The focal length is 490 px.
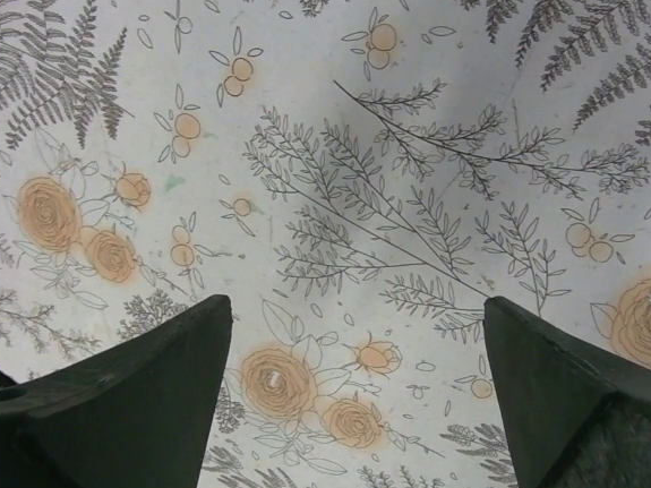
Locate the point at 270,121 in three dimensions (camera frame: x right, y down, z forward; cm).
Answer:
(-2.3, -5.2, 21.0)

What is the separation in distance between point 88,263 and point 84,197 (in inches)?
1.36

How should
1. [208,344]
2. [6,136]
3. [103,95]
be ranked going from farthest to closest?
[6,136] > [103,95] > [208,344]

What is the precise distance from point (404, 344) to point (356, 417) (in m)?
0.047

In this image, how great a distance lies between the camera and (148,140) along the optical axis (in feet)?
0.759

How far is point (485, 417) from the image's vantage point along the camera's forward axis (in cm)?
21.1

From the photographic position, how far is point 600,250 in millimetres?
179

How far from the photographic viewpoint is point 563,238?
182 mm

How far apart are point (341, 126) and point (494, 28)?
6.7 cm

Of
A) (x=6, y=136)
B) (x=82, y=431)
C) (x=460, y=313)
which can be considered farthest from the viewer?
(x=6, y=136)

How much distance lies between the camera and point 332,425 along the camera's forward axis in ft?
0.781

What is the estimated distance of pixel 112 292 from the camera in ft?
0.858

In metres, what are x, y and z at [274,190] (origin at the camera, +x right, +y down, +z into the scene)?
(-0.022, -0.023, 0.217)

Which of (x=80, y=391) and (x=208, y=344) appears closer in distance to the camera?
(x=80, y=391)

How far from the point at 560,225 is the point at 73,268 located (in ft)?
0.782

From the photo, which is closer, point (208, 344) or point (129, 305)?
point (208, 344)

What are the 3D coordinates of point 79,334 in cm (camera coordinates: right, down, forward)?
(-13.4, 5.0, 27.7)

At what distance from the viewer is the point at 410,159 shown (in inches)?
7.64

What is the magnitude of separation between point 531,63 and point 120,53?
174mm

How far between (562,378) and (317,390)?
0.528 feet

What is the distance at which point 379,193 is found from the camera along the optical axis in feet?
0.662

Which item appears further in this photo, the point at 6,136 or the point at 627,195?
the point at 6,136

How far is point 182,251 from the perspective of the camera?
0.790 ft
